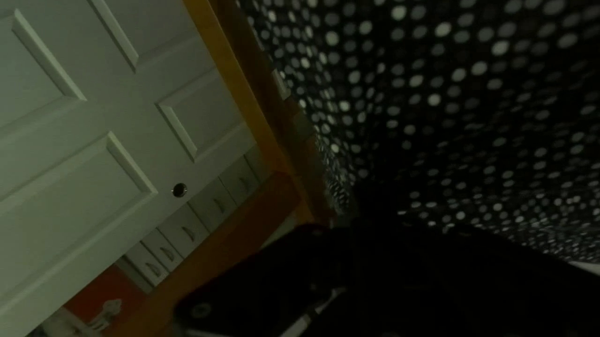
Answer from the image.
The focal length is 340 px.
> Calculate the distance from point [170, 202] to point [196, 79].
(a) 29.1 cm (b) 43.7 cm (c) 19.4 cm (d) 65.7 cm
(b)
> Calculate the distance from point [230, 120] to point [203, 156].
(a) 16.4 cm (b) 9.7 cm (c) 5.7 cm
(a)
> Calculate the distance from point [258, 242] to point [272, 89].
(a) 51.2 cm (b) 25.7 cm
(b)
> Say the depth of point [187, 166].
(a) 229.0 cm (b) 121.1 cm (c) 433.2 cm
(b)
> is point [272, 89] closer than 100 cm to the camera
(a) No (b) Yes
(b)
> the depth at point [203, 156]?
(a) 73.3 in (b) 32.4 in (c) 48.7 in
(c)
